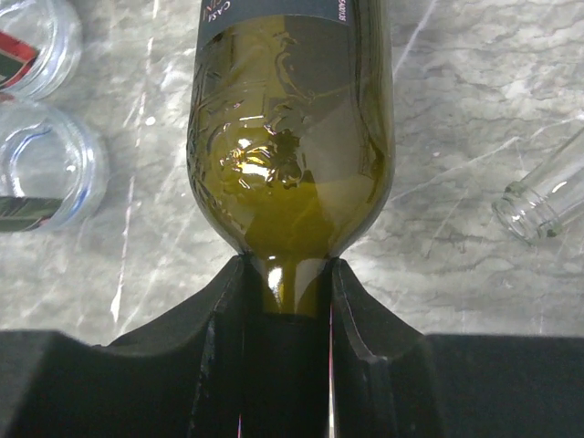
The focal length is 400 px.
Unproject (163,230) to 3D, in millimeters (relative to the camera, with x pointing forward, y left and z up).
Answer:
(291, 93, -8)

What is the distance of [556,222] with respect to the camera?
0.182 metres

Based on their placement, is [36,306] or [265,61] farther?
[36,306]

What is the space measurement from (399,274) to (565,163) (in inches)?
4.29

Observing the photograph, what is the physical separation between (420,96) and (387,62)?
12.1 cm

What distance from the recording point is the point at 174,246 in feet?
0.945

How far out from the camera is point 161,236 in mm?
291

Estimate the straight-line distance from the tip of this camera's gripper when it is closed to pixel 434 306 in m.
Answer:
0.132

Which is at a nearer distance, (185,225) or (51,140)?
(185,225)

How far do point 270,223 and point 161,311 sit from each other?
0.208 meters

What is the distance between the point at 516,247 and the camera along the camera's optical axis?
0.229 meters

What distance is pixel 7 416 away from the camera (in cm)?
3.1

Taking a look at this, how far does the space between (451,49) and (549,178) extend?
10.5cm

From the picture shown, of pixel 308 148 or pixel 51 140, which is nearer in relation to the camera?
pixel 308 148

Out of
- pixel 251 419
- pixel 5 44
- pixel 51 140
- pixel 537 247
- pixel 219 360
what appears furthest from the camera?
pixel 51 140

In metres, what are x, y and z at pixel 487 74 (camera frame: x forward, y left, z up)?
(0.233, -0.118, 0.087)

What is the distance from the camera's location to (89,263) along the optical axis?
30.7cm

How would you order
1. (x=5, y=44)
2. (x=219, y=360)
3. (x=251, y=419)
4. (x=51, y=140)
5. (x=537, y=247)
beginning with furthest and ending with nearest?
(x=51, y=140) > (x=5, y=44) > (x=537, y=247) > (x=251, y=419) > (x=219, y=360)

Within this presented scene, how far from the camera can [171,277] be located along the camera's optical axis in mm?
289

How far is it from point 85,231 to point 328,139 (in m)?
0.260

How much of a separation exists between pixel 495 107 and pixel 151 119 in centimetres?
23.4

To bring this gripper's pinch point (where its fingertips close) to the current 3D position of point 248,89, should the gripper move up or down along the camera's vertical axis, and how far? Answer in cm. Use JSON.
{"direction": "up", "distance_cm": 5.6}

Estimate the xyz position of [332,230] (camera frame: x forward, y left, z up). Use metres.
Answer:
(0.119, -0.012, -0.003)

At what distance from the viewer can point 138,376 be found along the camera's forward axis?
4.7 centimetres

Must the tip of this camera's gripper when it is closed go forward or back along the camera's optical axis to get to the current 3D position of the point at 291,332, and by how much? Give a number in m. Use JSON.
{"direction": "back", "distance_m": 0.036}

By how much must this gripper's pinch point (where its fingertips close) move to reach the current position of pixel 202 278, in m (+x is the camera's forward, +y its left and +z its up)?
(0.133, 0.063, -0.024)

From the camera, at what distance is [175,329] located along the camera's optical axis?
0.081m
